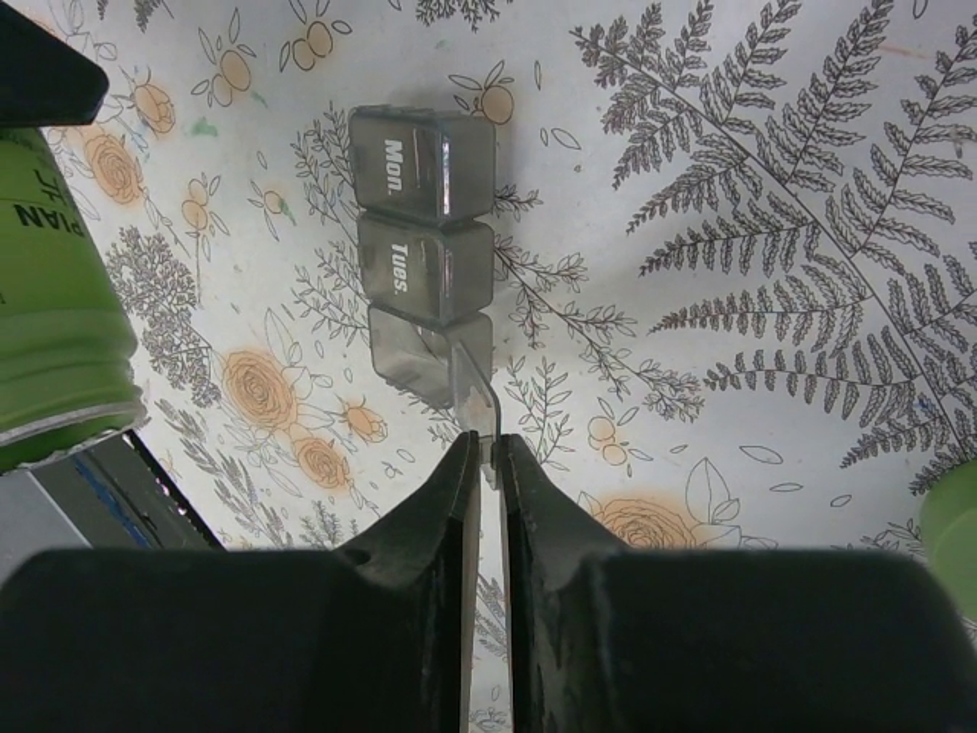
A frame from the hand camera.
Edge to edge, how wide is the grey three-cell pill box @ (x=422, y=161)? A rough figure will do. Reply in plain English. Close to 27 mm.
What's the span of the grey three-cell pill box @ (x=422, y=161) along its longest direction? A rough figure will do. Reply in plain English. Estimated 39 mm.
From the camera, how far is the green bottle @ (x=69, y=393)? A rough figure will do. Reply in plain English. 112 mm from the camera.
